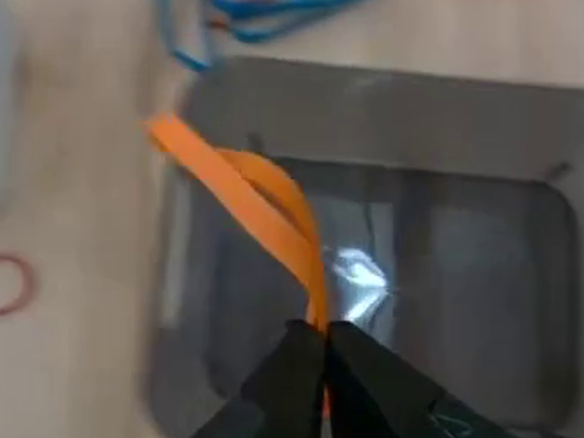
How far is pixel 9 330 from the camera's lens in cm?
25.5

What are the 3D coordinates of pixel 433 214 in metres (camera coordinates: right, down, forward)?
(0.069, -0.002, 0.276)

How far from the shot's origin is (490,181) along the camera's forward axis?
28.1 centimetres

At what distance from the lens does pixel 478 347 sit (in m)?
0.262

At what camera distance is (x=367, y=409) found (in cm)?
7.3

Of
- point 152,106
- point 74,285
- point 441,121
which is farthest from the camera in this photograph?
point 152,106

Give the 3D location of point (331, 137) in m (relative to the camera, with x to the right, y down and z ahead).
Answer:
(0.018, -0.037, 0.260)

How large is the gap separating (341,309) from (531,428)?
4.01 inches

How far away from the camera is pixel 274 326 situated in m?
0.260

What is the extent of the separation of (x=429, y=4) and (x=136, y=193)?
0.182 metres

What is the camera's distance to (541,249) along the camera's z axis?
0.901 ft

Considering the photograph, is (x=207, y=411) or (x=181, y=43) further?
(x=181, y=43)

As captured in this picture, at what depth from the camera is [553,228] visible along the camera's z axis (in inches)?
10.92

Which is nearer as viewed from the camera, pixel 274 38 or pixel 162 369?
pixel 162 369

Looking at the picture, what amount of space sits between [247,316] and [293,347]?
0.565ft

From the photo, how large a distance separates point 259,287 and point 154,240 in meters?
0.056

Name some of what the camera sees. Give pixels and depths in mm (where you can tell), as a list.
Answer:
- orange rubber band [254, 207]
- dark translucent basket [459, 257]: 272 mm

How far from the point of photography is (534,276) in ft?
0.891
